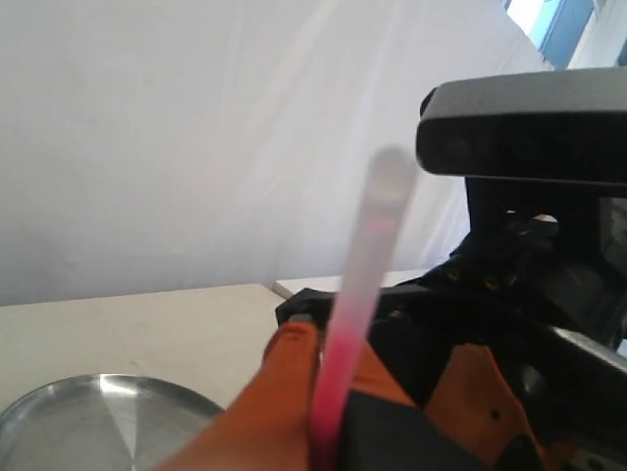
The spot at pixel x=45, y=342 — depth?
68.7 centimeters
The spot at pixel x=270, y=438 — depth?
7.0 centimeters
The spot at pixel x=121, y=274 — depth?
97.8 centimeters
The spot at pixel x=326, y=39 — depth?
108.2 centimeters
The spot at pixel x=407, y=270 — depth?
180.7 centimeters
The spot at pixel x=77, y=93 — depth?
77.7 centimeters
